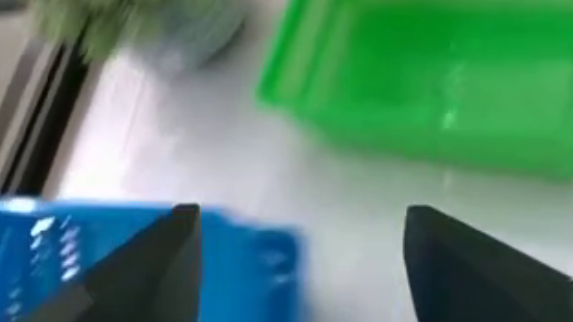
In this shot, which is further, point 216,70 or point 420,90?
point 216,70

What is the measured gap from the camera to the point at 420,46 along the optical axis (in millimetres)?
315

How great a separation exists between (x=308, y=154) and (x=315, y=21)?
0.07m

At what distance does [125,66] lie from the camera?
0.39m

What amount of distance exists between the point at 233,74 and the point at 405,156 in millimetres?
120

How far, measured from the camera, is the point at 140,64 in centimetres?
38.5

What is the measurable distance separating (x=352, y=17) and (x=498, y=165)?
0.12 meters

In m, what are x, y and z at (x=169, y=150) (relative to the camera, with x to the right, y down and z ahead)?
(-0.069, -0.006, 0.345)

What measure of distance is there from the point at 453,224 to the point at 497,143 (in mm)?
152

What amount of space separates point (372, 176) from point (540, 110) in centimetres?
8.2

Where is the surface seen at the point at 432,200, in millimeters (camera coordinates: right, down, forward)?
(66, 18, 277)

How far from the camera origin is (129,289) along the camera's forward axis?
0.07 metres

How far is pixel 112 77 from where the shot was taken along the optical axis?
1.278 feet

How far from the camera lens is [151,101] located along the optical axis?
1.205 feet

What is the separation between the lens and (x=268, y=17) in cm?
36.4

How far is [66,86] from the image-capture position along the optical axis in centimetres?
38.8

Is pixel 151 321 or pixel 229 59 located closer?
pixel 151 321

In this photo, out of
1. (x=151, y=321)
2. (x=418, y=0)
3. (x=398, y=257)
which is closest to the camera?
(x=151, y=321)

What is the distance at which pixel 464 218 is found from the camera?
10.56 inches

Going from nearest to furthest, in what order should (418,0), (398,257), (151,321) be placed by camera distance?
1. (151,321)
2. (398,257)
3. (418,0)

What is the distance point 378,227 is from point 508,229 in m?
0.06

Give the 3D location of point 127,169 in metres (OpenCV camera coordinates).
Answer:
(-0.095, 0.005, 0.349)

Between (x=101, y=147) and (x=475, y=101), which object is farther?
(x=101, y=147)
